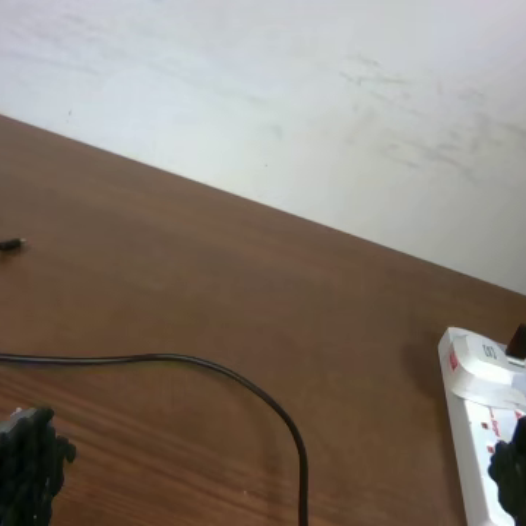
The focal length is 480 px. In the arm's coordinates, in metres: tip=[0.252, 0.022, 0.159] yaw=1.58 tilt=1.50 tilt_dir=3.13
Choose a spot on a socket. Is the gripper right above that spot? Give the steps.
Socket: at (481, 417)
Spot straight below the gripper: below the picture
Offset right in the picture ≈ 0.190 m
Offset up in the picture ≈ 0.183 m
Picture right, in the arm's axes = (cos(yaw), sin(yaw)) = (cos(1.58), sin(1.58)) = (-0.009, 1.000)
Picture up, in the arm's axes = (-sin(yaw), cos(yaw)) = (-1.000, -0.009)
Move = offset right * picture right + offset up * picture up = 0.190 * (-0.009, 1.000) + 0.183 * (-1.000, -0.009) = (-0.185, 0.188) m
New position = tip + move = (0.252, 0.022) + (-0.185, 0.188) = (0.067, 0.210) m
Distance to move = sqrt((-0.185)^2 + 0.188^2) = 0.264 m
Lined up (within 0.02 m)? 0.264 >= 0.02, so no
